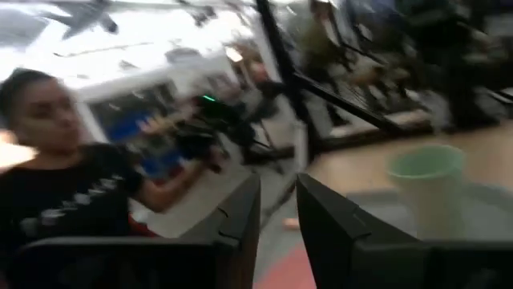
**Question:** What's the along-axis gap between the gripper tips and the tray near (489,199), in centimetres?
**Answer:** 21.2 cm.

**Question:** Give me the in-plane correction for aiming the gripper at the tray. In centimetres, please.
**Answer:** Right by 31.2 cm, down by 14.0 cm.

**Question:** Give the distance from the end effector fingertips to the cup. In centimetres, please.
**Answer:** 27.3 cm.

